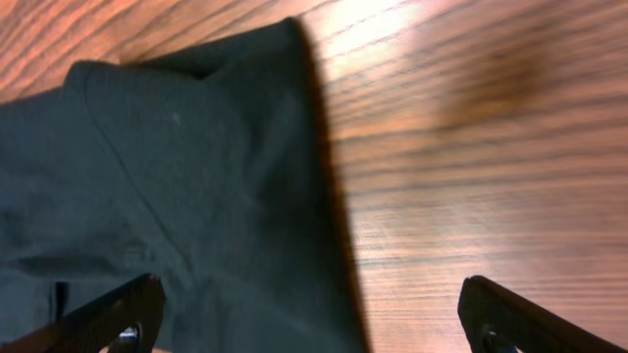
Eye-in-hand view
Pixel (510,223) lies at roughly 13.7 cm from the camera.
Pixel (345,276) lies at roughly 17.8 cm from the camera.
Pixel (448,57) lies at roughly 12.0 cm from the camera.
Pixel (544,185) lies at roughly 12.7 cm from the camera.
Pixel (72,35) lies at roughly 17.5 cm from the camera.
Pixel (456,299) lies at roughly 16.2 cm from the camera.
